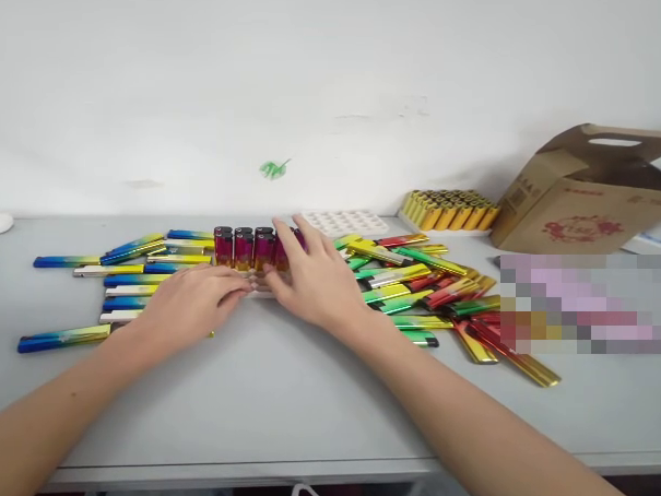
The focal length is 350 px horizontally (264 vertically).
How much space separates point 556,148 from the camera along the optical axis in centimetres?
52.1

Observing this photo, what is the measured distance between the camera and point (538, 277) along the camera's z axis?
0.523m

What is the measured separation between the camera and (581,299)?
1.642 feet

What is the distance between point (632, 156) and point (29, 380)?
752 millimetres

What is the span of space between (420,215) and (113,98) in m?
0.472

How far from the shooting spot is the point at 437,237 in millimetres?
570

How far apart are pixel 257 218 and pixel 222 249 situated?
172 millimetres

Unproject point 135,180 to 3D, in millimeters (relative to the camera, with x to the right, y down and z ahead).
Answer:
(-280, -128, 442)

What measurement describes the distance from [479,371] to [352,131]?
387 millimetres

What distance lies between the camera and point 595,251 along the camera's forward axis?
584 millimetres

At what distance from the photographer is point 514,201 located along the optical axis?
0.561 metres

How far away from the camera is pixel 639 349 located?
0.468 metres

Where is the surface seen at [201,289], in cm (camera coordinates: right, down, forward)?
(-11.6, 5.0, 29.8)

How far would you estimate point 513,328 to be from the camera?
1.810 ft

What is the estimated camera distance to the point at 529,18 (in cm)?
45.7

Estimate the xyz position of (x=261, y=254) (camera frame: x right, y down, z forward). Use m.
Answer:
(-0.082, 0.009, 0.399)
